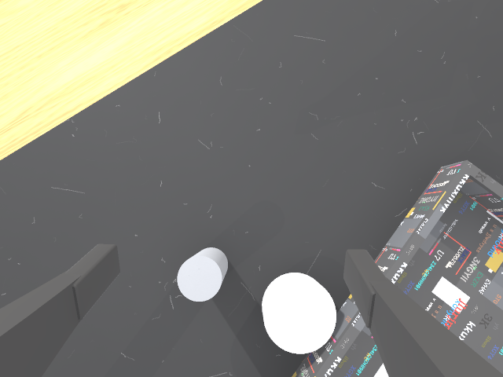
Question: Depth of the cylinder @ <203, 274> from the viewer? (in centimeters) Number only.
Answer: 17

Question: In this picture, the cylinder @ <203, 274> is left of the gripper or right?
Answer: left

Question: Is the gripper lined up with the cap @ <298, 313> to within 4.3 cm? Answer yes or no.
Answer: no

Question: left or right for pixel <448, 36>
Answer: right

